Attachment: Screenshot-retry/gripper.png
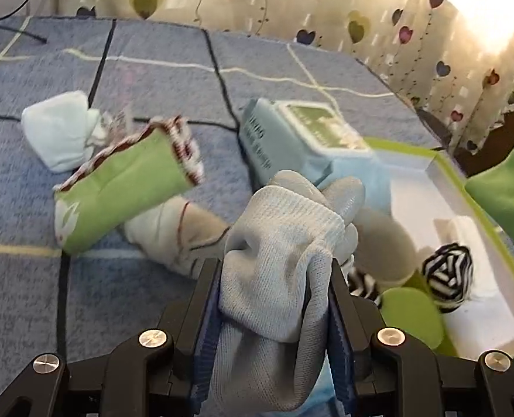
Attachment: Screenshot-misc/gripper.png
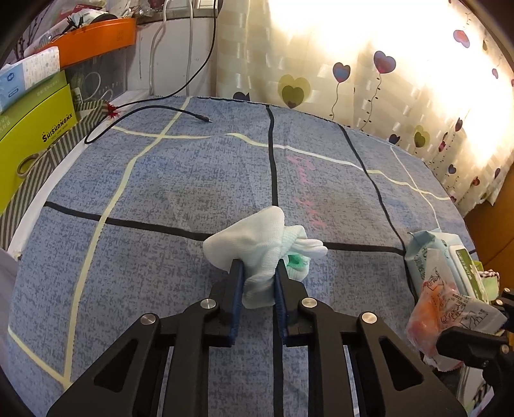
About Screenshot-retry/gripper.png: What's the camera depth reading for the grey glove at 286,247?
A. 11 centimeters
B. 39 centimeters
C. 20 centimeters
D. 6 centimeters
A. 11 centimeters
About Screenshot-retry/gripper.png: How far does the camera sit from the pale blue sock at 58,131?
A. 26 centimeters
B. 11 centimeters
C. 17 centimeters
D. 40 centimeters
A. 26 centimeters
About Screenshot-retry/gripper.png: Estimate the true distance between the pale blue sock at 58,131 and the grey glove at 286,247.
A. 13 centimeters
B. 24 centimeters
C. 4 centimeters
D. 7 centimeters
B. 24 centimeters
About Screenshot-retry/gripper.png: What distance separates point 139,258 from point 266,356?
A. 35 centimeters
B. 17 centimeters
B. 17 centimeters
